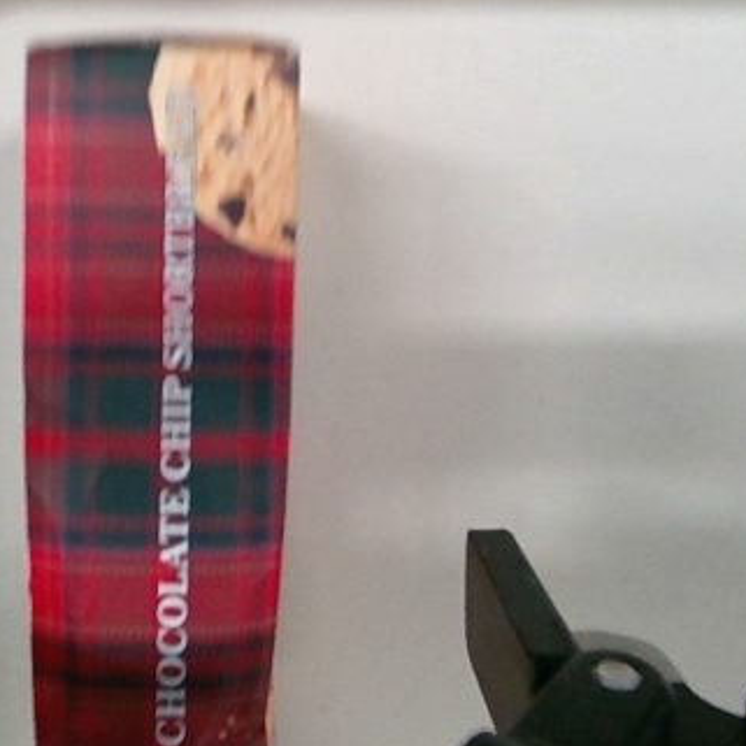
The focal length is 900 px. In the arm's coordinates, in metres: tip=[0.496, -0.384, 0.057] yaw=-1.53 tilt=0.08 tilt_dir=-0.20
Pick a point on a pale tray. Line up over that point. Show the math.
Pale tray: pixel (628, 261)
Going straight down, the gripper lands at: (195, 535)
Gap right in the image ≈ 0.100 m
Gap up in the image ≈ 0.043 m
Image right, in the arm's axes = (cos(yaw), sin(yaw)) = (cos(-1.53), sin(-1.53)) = (0.041, -0.999)
Image up, in the arm's axes = (-sin(yaw), cos(yaw)) = (0.999, 0.041)
Move = gap right · image right + gap up · image up = 0.100 · (0.041, -0.999) + 0.043 · (0.999, 0.041) = (0.047, -0.098) m
Target = tip + move = (0.496, -0.384) + (0.047, -0.098) = (0.543, -0.482) m
Distance to move = √(0.047² + (-0.098)²) = 0.109 m
Lined up before the move (within 0.02 m)? 0.109 ≥ 0.02, so no
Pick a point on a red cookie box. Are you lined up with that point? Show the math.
Red cookie box: pixel (159, 421)
Going straight down, the gripper lands at: (195, 535)
Gap right in the image ≈ 0.000 m
Gap up in the image ≈ 0.038 m
Image right, in the arm's axes = (cos(yaw), sin(yaw)) = (cos(-1.53), sin(-1.53)) = (0.041, -0.999)
Image up, in the arm's axes = (-sin(yaw), cos(yaw)) = (0.999, 0.041)
Move = gap right · image right + gap up · image up = 0.000 · (0.041, -0.999) + 0.038 · (0.999, 0.041) = (0.038, 0.002) m
Target = tip + move = (0.496, -0.384) + (0.038, 0.002) = (0.534, -0.382) m
Distance to move = √(0.038² + 0.002²) = 0.038 m
Lined up (within 0.02 m)? 0.038 ≥ 0.02, so no
